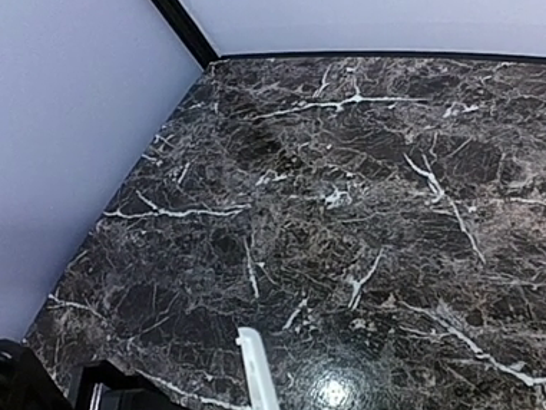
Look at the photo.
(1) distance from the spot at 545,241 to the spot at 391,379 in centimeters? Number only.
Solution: 19.0
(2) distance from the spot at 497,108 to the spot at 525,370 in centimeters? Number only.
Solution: 30.3
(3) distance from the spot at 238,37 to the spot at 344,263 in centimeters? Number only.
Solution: 52.4
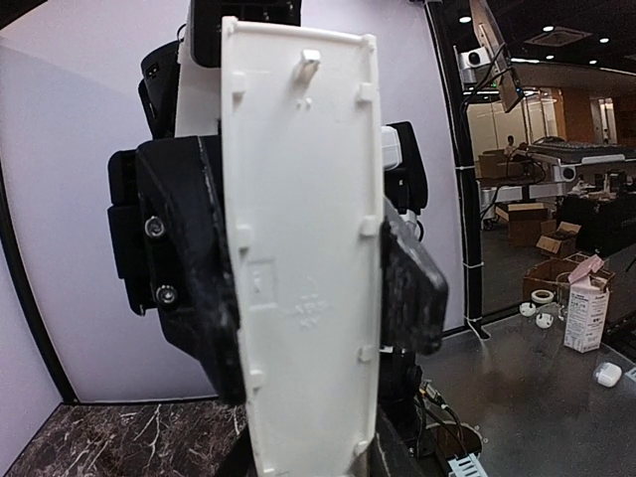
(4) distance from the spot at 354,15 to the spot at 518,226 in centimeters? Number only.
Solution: 339.2
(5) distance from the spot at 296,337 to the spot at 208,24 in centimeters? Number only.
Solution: 10.2
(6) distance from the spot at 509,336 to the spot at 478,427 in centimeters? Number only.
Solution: 27.7
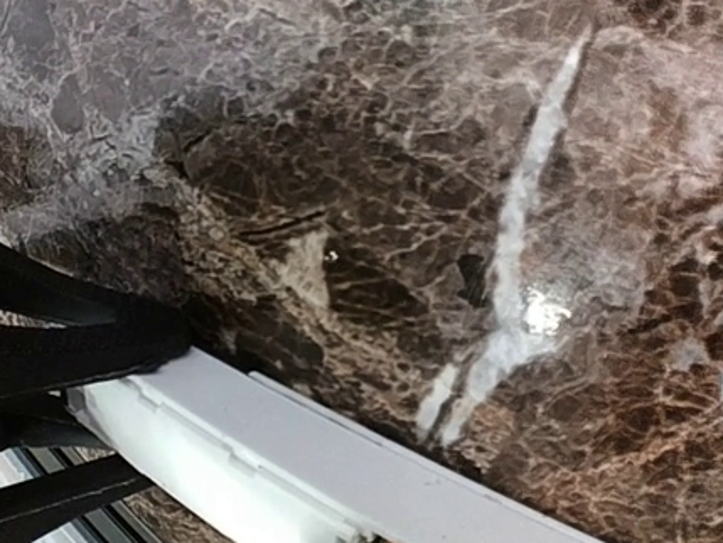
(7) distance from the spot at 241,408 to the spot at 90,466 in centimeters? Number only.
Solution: 4.8
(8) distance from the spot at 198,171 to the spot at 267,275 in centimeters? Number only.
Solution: 2.7
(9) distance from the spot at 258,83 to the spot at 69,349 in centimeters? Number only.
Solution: 6.2
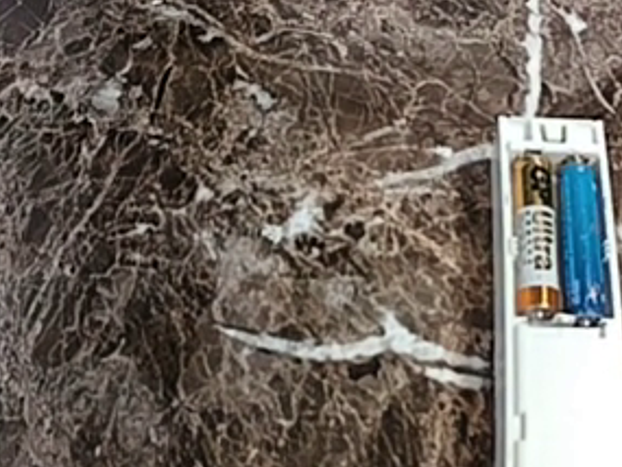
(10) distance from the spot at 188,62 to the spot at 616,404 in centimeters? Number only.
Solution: 16.7
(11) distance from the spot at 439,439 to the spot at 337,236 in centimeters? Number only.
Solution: 6.3
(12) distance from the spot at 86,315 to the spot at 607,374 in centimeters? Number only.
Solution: 13.9
